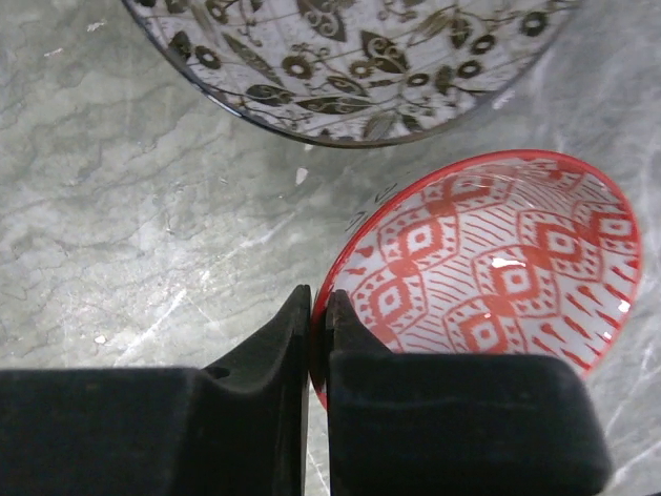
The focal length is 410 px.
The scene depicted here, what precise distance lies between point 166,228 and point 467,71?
0.125 meters

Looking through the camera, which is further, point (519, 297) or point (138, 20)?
point (519, 297)

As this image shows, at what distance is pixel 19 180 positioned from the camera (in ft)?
0.504

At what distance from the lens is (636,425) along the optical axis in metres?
0.268

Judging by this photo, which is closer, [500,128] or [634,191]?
[500,128]

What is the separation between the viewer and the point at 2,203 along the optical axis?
15.6cm

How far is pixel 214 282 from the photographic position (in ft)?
0.598

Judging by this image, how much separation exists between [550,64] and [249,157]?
0.123 m

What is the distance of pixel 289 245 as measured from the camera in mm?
179

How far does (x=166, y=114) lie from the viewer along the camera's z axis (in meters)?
0.150

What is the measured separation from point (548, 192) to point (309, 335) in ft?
0.393

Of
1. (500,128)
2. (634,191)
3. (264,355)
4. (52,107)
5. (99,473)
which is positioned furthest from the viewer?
(634,191)

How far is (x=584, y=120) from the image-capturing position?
0.170 metres

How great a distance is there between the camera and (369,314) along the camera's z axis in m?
0.175

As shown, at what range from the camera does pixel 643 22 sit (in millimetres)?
156

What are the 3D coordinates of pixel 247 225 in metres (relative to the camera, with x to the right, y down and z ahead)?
(-0.034, -0.009, 0.172)

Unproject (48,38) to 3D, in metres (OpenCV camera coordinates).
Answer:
(-0.092, -0.069, 0.135)

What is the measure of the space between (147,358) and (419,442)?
19.4 centimetres

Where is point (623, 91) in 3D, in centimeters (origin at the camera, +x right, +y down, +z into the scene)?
(12.2, -6.5, 16.7)

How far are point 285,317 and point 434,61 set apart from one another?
86 mm

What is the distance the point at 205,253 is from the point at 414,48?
113 millimetres

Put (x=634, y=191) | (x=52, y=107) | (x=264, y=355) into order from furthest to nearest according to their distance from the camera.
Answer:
(x=634, y=191), (x=52, y=107), (x=264, y=355)
